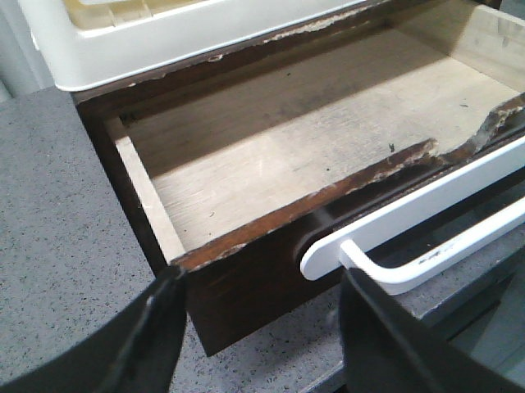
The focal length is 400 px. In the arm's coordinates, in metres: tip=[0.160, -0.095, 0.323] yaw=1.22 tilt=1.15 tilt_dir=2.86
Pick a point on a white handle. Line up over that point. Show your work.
White handle: at (398, 280)
Spot straight below the gripper: below the image
Gap right in the image ≈ 0.053 m
Gap up in the image ≈ 0.038 m
Image right, in the arm's axes = (cos(yaw), sin(yaw)) = (cos(1.22), sin(1.22)) = (0.344, 0.939)
Image up, in the arm's axes = (-sin(yaw), cos(yaw)) = (-0.939, 0.344)
Move = gap right * image right + gap up * image up = 0.053 * (0.344, 0.939) + 0.038 * (-0.939, 0.344) = (-0.017, 0.063) m
Goal = tip + move = (0.160, -0.095) + (-0.017, 0.063) = (0.143, -0.032) m
Length of the move = sqrt((-0.017)^2 + 0.063^2) = 0.065 m
Lined up before moving (within 0.02 m)? 0.065 >= 0.02, so no
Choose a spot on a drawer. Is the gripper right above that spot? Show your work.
Drawer: at (241, 151)
Spot straight below the gripper: below the image
Gap right in the image ≈ -0.028 m
Gap up in the image ≈ 0.181 m
Image right, in the arm's axes = (cos(yaw), sin(yaw)) = (cos(1.22), sin(1.22)) = (0.344, 0.939)
Image up, in the arm's axes = (-sin(yaw), cos(yaw)) = (-0.939, 0.344)
Move = gap right * image right + gap up * image up = -0.028 * (0.344, 0.939) + 0.181 * (-0.939, 0.344) = (-0.180, 0.036) m
Goal = tip + move = (0.160, -0.095) + (-0.180, 0.036) = (-0.020, -0.059) m
Length of the move = sqrt((-0.180)^2 + 0.036^2) = 0.184 m
Lined up (within 0.02 m)? 0.184 >= 0.02, so no
